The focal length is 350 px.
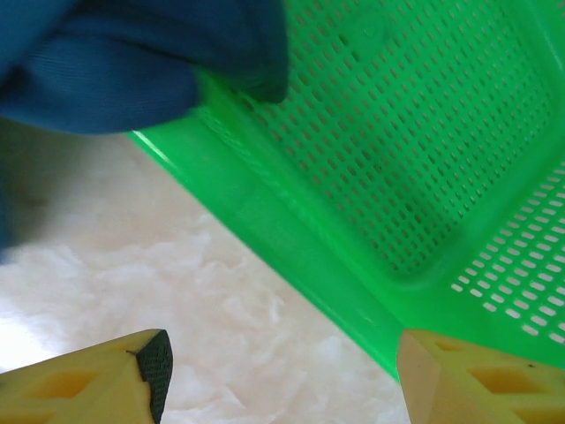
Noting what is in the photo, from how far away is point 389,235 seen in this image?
23.5cm

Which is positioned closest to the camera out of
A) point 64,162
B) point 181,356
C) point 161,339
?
point 161,339

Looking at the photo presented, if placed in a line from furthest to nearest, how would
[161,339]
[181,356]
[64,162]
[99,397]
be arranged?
1. [181,356]
2. [64,162]
3. [161,339]
4. [99,397]

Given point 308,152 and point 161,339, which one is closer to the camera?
point 161,339

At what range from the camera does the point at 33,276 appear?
0.181 metres

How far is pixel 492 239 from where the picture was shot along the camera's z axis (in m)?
0.237

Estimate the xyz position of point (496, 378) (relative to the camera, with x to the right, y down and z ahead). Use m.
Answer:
(0.044, 0.034, 0.071)

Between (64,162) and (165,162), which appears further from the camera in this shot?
(64,162)

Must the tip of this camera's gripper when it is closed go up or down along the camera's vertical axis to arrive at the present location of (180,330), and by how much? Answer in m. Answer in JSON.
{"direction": "down", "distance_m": 0.033}

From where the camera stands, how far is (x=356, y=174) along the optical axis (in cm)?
22.2

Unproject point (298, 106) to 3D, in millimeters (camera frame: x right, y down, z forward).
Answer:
(10, -64, 204)

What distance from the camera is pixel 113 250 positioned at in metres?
0.190

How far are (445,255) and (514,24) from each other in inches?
6.51

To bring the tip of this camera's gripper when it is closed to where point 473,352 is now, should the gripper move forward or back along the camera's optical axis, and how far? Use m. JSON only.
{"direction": "back", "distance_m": 0.018}

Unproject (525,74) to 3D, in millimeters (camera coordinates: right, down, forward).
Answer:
(173, -101, 245)

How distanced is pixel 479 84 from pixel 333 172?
123mm

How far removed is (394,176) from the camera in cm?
22.9

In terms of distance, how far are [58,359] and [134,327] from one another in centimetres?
13.5

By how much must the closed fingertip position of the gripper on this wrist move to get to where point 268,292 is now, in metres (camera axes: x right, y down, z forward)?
(-0.009, 0.013, 0.125)

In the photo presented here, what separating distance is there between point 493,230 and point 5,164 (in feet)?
0.971

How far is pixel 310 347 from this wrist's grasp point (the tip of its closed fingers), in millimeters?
150

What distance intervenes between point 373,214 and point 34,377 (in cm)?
19.8

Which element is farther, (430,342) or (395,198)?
(395,198)

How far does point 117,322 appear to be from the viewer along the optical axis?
19.6cm

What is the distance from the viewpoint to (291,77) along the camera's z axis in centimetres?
20.0

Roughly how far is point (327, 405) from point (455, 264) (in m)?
0.133

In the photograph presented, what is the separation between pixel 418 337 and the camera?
0.083 m
